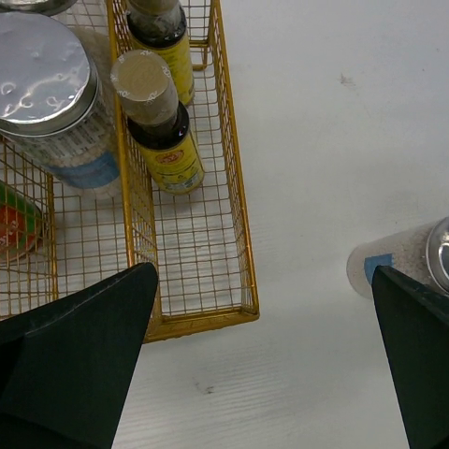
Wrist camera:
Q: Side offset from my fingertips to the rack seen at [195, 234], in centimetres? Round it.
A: It comes to 7 cm left.
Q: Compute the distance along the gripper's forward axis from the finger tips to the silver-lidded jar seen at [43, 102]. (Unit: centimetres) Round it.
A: Roughly 7 cm ahead of the tips.
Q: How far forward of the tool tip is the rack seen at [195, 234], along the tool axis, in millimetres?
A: I'd say 137 mm.
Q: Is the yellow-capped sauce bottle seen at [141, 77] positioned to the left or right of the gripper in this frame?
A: Left, no doubt.
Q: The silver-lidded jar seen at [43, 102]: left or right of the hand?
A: I'd say left.
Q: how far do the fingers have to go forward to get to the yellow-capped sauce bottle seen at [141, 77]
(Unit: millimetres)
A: Still 84 mm.
